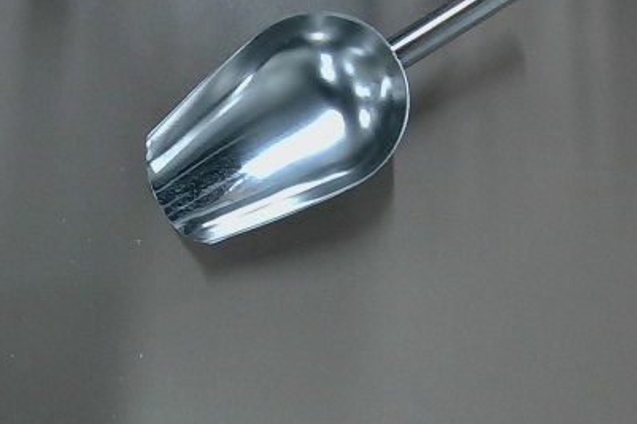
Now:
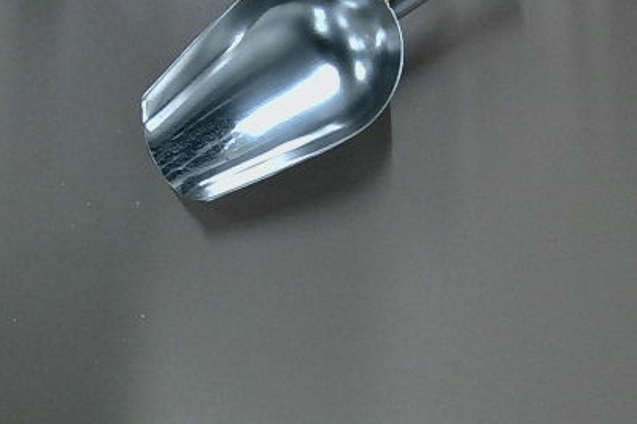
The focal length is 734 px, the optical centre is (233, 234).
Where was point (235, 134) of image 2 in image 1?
[241, 175]
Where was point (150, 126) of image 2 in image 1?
[154, 165]
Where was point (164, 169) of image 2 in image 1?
[167, 208]
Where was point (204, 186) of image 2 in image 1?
[207, 228]
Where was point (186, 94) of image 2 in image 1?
[192, 134]
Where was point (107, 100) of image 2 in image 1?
[110, 136]
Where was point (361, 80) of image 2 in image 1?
[365, 127]
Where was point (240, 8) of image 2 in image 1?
[248, 52]
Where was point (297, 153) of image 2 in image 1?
[302, 198]
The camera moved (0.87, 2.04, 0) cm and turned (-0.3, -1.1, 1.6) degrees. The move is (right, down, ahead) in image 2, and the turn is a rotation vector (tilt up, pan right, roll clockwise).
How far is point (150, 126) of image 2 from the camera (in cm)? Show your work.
Match in image 1: (154, 165)
Lens distortion: small
Without the rotation = (154, 165) rotated by (0.3, 1.1, -1.6) degrees = (166, 163)
Disparity in y = 163 - 126 = 37 px
Pixels from centre = 163 - 234 = -71 px
Depth = (focal length * move down - pixels from centre * move ahead) / disparity = (734 * 2.04 - (-71) * 0) / 37 = (1497.36 - 0) / 37 = 1497.36 / 37 = 40.5 cm
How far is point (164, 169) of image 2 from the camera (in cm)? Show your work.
Match in image 1: (167, 208)
Lens distortion: small
Without the rotation = (167, 208) rotated by (0.3, 1.1, -1.6) degrees = (180, 206)
Disparity in y = 206 - 169 = 37 px
Pixels from centre = 206 - 234 = -28 px
Depth = (focal length * move down - pixels from centre * move ahead) / disparity = (734 * 2.04 - (-28) * 0) / 37 = (1497.36 - 0) / 37 = 1497.36 / 37 = 40.5 cm
